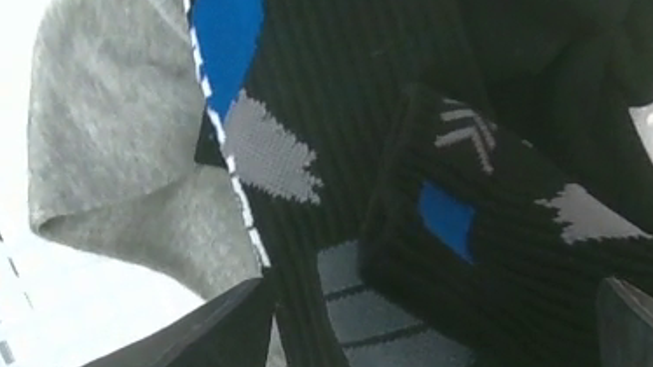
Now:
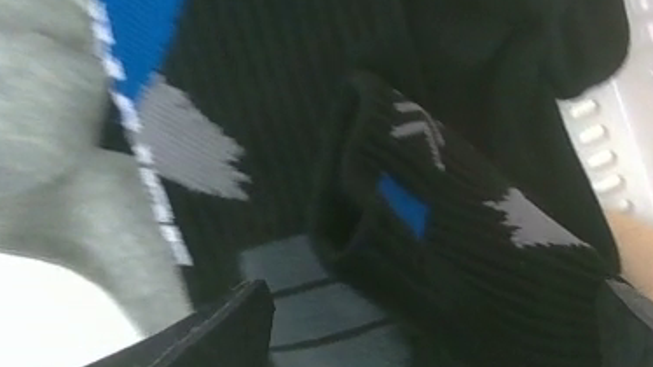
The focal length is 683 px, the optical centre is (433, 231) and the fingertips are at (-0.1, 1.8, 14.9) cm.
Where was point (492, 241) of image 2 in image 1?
[541, 239]
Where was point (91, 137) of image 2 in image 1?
[190, 153]
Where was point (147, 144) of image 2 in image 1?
[232, 153]
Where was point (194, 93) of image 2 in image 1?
[274, 106]
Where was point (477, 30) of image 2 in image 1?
[537, 37]
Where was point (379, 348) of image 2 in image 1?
[443, 345]
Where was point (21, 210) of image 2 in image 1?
[129, 219]
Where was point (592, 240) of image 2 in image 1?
out of view
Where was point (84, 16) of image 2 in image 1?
[188, 48]
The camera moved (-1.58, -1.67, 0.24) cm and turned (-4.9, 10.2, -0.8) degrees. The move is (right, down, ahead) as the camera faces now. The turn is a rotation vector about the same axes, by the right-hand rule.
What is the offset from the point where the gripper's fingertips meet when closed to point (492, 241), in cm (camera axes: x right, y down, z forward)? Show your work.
In image 1: (541, 239)
Lens distortion: small
With the camera's turn undone = (541, 239) rotated by (4.9, -10.2, 0.8) degrees = (419, 181)
Shift in x = 419 - 492 = -73 px
Pixels from centre = 419 - 433 = -14 px
Depth = (focal length * move right - pixels from centre * move ahead) / shift = (683 * (-1.58) - (-14) * 0.24) / (-73) = (-1079.14 - (-3.36)) / (-73) = -1075.78 / (-73) = 14.7 cm
Right of the camera = (x - centre x) * depth / focal length = (492 - 433) * 14.7 / 683 = 1.3 cm
Down from the camera = (y - centre y) * depth / focal length = (241 - 231) * 14.7 / 683 = 0.2 cm
Offset = (right, down, depth) - fingertips = (1.3, 0.2, 14.7) - (-0.1, 1.8, 14.9) = (1.4, -1.6, -0.2) cm
Would closing now pinch that exact spot? maybe
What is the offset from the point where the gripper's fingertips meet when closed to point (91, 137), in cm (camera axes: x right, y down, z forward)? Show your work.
In image 1: (190, 153)
Lens distortion: small
With the camera's turn undone = (190, 153) rotated by (4.9, -10.2, 0.8) degrees = (39, 79)
Shift in y = 79 - 137 = -58 px
Pixels from centre = 79 - 231 = -152 px
Depth = (focal length * move down - pixels from centre * move ahead) / shift = (683 * (-1.67) - (-152) * 0.24) / (-58) = (-1140.61 - (-36.48)) / (-58) = -1104.13 / (-58) = 19.0 cm
Right of the camera = (x - centre x) * depth / focal length = (91 - 433) * 19.0 / 683 = -9.5 cm
Down from the camera = (y - centre y) * depth / focal length = (137 - 231) * 19.0 / 683 = -2.6 cm
Offset = (right, down, depth) - fingertips = (-9.5, -2.6, 19.0) - (-0.1, 1.8, 14.9) = (-9.4, -4.4, 4.1) cm
Would closing now pinch that exact spot? no
